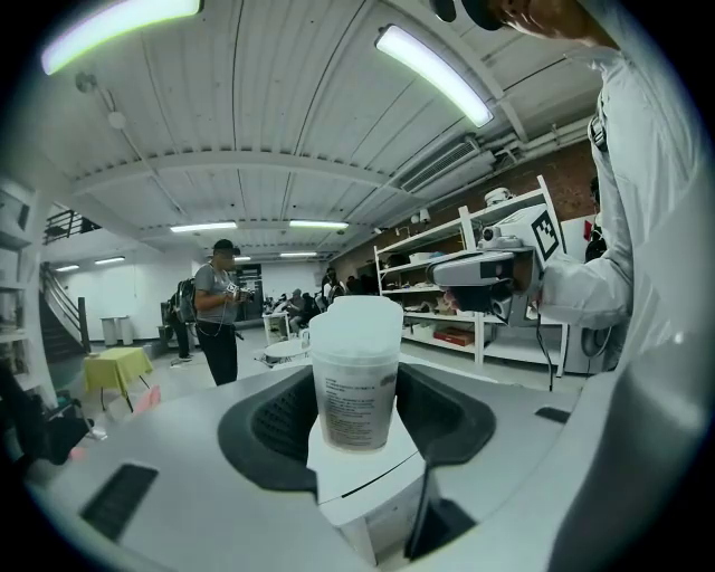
Tell me how far it is between point (457, 197) and point (499, 241). (Unit: m) Roughly is fine. Leave out the unit.
Answer: 3.3
Tell me how far it is between point (256, 215) and point (287, 183). (Unit: m) Roughly is fine. Leave out the unit.
Answer: 1.4
Tell me how far it is between point (432, 343) and point (212, 184). (Unit: m) Roughly is fine. Leave out the unit.
Answer: 4.4
Depth estimate for point (499, 241), please. (Unit: m) Roughly is fine. Leave out the unit.
Answer: 0.2
